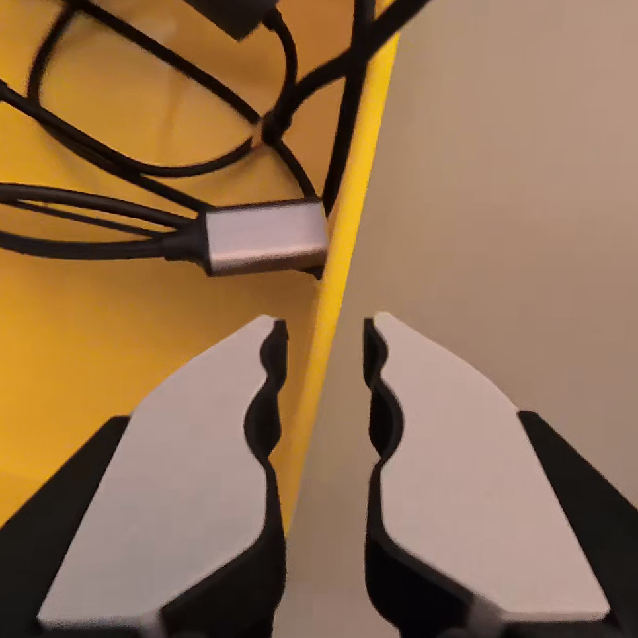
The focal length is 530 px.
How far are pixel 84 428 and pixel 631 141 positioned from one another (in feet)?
0.846

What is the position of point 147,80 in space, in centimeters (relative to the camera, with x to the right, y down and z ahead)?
(-6.9, -9.6, 22.5)

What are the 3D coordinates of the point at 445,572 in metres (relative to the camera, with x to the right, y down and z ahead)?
(0.016, 0.033, 0.066)

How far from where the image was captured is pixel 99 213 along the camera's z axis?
0.757 ft

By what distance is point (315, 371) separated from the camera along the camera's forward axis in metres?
0.139

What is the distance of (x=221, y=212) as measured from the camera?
0.456ft

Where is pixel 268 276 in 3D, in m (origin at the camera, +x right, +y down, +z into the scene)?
(-0.021, -0.017, 0.224)

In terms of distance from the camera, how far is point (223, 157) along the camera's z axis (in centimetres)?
21.3

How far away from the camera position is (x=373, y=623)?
23.8cm

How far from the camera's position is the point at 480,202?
21.4 cm

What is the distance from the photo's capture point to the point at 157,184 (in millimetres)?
222

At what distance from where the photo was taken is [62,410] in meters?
0.245

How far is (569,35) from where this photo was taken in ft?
0.668
